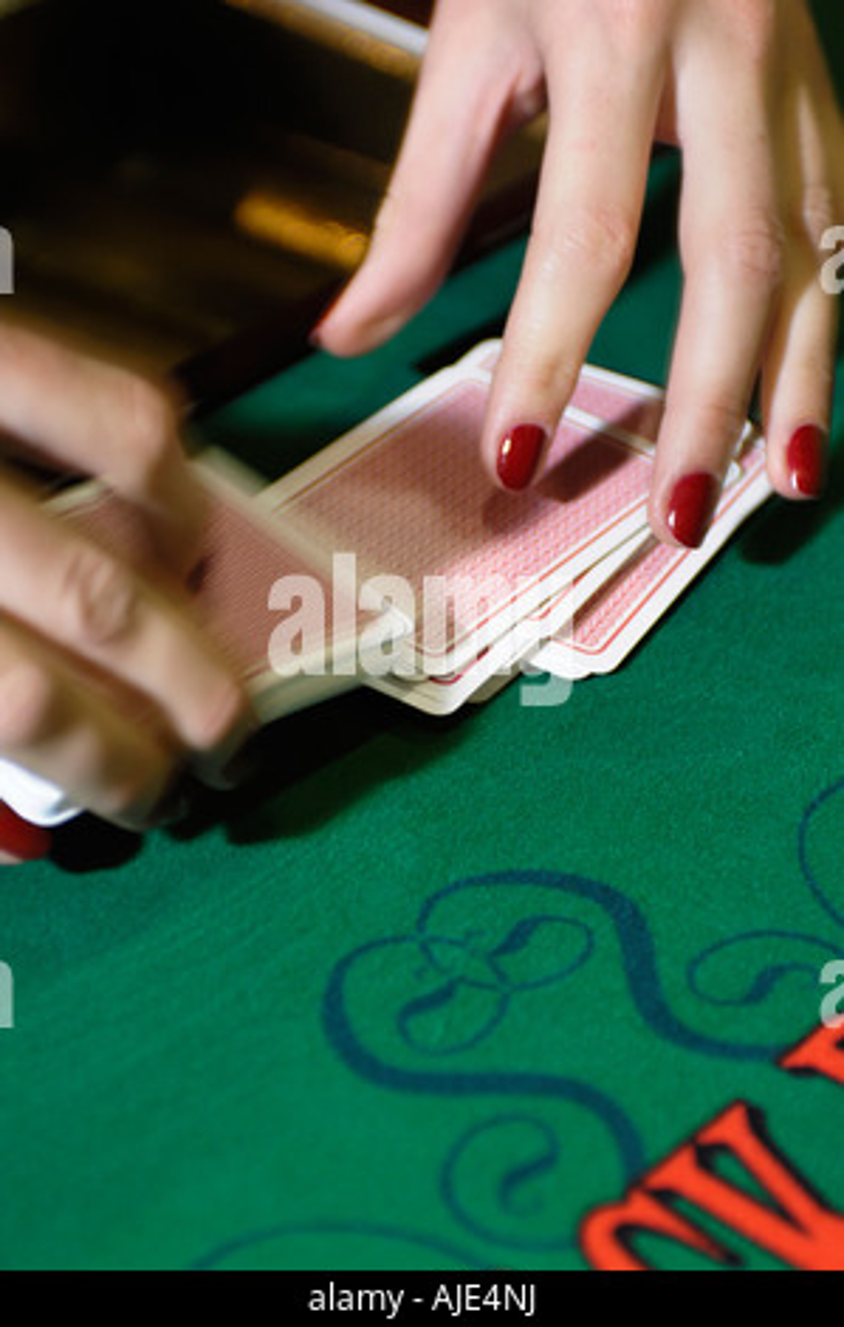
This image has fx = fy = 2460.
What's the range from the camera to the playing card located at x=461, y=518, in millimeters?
498 millimeters
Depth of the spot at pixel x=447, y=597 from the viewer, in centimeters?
47.8 centimeters
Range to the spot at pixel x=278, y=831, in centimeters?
43.2 centimeters
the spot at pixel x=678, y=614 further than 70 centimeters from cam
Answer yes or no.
No
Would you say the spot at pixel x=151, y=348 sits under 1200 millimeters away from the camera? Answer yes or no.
Yes
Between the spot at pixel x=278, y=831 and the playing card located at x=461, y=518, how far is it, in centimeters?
9.5 centimeters
